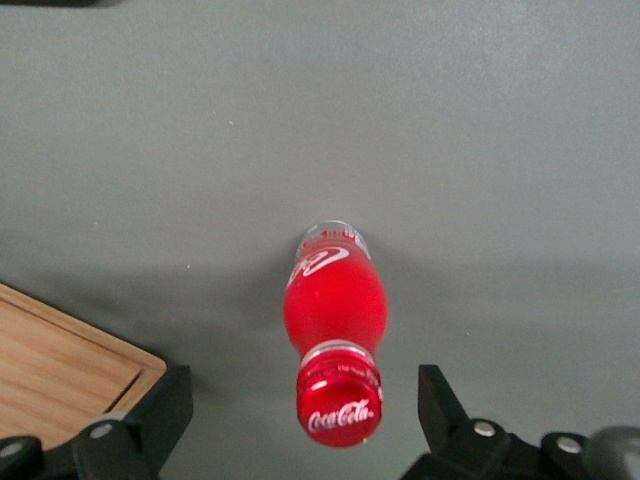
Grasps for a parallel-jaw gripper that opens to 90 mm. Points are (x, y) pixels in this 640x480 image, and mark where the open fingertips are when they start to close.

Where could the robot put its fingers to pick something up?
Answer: [[262, 390], [406, 315]]

